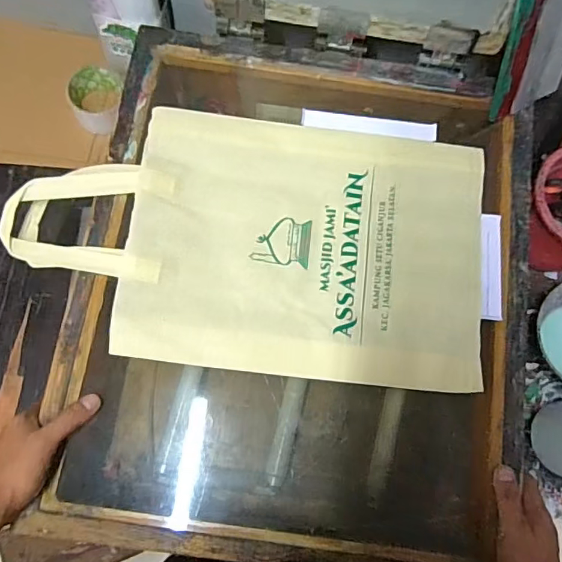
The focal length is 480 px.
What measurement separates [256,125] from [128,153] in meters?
0.155

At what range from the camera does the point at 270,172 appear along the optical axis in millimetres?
575

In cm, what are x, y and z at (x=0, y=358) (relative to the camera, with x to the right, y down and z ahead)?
(-38.5, 11.0, 64.9)

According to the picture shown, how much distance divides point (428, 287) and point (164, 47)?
1.413 ft

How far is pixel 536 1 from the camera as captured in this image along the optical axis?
51.3 centimetres

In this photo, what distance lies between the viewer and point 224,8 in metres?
0.606

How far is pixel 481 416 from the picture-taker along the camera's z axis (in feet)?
1.698

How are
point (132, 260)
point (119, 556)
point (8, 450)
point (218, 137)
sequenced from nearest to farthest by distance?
point (8, 450)
point (132, 260)
point (218, 137)
point (119, 556)

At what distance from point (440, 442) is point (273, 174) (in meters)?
0.395

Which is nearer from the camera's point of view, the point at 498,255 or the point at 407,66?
the point at 498,255

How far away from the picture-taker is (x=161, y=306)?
1.663ft

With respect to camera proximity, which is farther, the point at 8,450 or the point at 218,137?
the point at 218,137

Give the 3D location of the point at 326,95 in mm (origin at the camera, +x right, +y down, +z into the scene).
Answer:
(64, -258, 711)

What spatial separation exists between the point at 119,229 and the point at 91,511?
11.78 inches

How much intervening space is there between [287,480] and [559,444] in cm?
37.6

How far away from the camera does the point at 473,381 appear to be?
49.5 centimetres

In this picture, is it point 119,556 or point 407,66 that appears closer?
point 407,66

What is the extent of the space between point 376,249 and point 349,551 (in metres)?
0.321

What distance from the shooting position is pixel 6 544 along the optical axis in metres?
1.114

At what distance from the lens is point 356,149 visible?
593 mm

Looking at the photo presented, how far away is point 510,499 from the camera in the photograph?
445 millimetres

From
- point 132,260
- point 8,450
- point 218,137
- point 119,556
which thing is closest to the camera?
point 8,450

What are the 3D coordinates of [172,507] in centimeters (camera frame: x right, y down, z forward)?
(-12.6, 26.4, 52.9)
